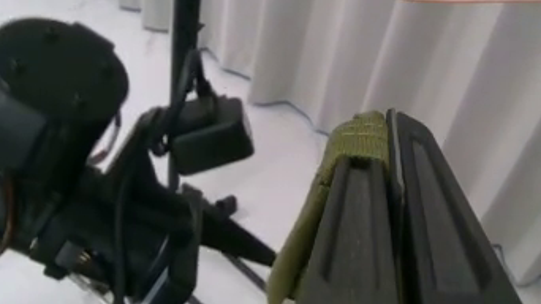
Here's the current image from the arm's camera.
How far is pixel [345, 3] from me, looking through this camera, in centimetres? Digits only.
137.1

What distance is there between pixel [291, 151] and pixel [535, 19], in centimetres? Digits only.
80.8

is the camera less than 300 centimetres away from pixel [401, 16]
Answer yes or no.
yes

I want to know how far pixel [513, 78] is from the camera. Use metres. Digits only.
1.147

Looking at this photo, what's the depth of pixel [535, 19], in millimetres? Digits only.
1054

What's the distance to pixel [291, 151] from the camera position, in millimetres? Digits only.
1600

